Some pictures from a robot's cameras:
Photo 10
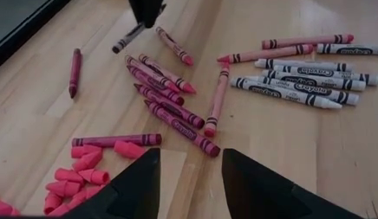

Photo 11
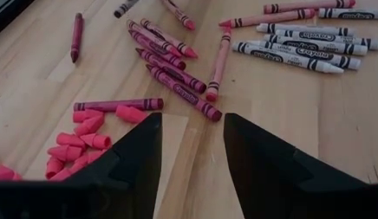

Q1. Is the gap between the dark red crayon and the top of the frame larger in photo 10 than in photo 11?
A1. yes

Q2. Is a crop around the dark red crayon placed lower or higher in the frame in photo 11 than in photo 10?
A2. higher

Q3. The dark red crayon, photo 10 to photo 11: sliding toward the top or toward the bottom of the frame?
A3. toward the top

